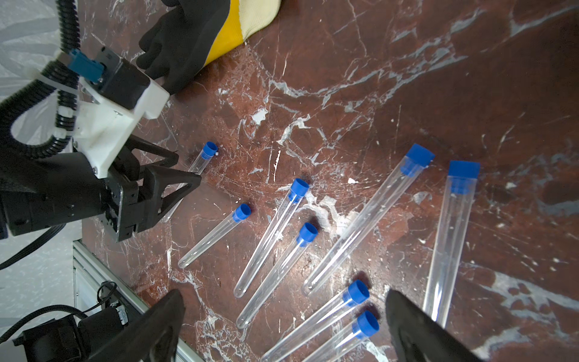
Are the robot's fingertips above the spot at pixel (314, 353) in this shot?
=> yes
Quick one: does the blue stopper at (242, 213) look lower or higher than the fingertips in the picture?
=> higher
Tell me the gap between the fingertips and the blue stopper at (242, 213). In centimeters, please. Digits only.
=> 14.4
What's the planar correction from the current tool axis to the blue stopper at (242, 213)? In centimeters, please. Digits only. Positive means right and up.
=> (-4.8, -4.5)
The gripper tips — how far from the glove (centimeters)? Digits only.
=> 26.0
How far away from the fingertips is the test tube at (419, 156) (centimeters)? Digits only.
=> 12.6
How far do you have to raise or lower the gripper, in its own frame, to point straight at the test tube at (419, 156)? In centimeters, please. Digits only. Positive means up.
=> 3.9
